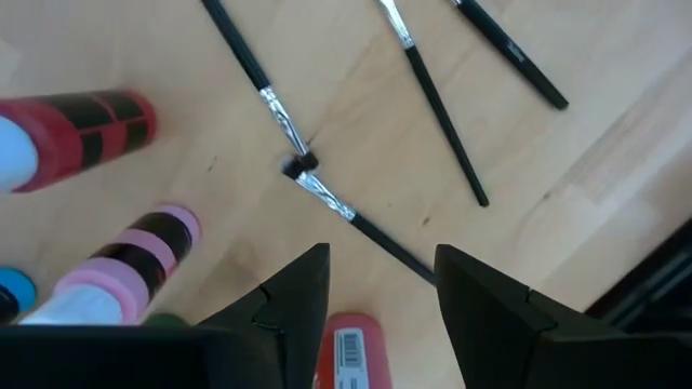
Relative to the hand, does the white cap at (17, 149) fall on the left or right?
left

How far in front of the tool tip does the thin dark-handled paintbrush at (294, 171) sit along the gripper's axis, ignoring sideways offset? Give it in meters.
0.104 metres

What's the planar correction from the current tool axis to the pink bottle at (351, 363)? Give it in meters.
left: 0.009 metres, down: 0.109 metres

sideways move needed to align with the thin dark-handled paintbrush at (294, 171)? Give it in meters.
left: 0.043 metres

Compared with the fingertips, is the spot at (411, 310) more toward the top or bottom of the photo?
bottom

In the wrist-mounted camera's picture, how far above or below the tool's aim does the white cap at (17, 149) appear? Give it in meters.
up: 0.031 metres

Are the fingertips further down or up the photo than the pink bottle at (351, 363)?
up

